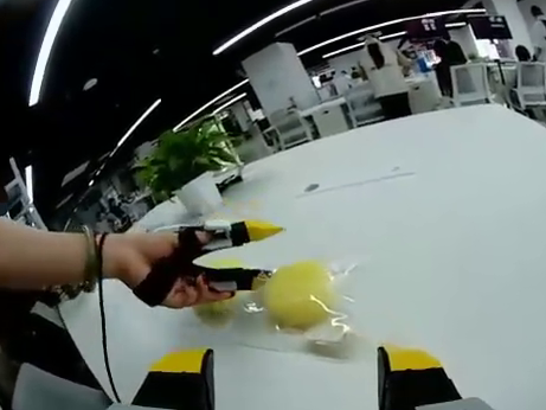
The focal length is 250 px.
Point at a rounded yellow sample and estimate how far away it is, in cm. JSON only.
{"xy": [297, 295], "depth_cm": 25.8}
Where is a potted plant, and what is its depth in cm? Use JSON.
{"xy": [179, 168], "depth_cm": 72.3}
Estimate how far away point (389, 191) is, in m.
0.437
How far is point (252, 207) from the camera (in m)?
0.675
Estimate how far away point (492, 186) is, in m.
0.308
